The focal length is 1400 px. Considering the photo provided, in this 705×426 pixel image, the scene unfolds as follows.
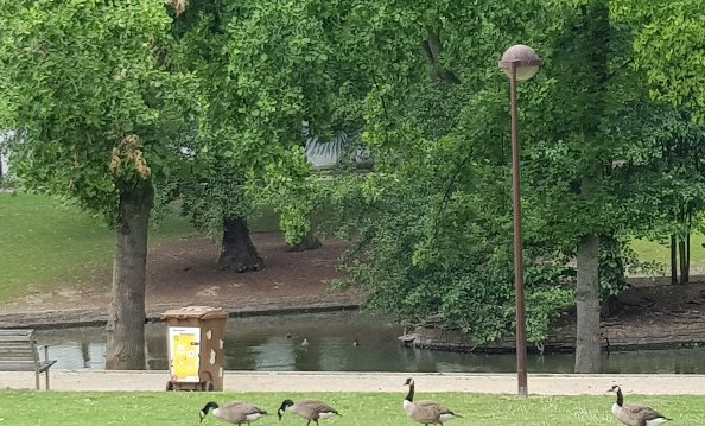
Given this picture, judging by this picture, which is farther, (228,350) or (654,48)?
(228,350)

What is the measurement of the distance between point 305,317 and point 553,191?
68.7ft

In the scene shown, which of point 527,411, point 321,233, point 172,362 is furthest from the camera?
point 321,233

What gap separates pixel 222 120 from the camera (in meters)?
30.2

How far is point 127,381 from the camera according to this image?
25472mm

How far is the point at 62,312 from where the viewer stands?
164 feet

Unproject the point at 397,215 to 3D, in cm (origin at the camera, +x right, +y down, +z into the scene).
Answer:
(126, 7, 3965)

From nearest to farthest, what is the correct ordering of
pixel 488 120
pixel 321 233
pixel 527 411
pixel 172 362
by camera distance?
pixel 527 411 → pixel 172 362 → pixel 488 120 → pixel 321 233

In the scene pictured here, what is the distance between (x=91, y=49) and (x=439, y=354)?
56.5 ft

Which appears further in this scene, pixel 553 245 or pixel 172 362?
pixel 553 245

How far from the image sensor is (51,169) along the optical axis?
28.0m

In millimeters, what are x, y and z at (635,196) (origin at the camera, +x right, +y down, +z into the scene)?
(6376, -373, 31517)

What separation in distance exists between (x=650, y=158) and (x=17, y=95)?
725 inches

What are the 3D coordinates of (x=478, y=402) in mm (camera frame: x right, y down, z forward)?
(1904, 2858, 20952)

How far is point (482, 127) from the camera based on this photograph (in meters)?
29.9

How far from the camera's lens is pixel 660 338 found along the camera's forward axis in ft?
135

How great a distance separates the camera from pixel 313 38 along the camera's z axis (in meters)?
28.3

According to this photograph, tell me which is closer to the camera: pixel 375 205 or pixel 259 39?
pixel 259 39

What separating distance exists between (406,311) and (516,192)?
18356 millimetres

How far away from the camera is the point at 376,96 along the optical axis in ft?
96.4

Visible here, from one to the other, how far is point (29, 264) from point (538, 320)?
26.9m

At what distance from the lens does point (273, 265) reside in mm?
57194

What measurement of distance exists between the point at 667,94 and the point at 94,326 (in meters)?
26.2
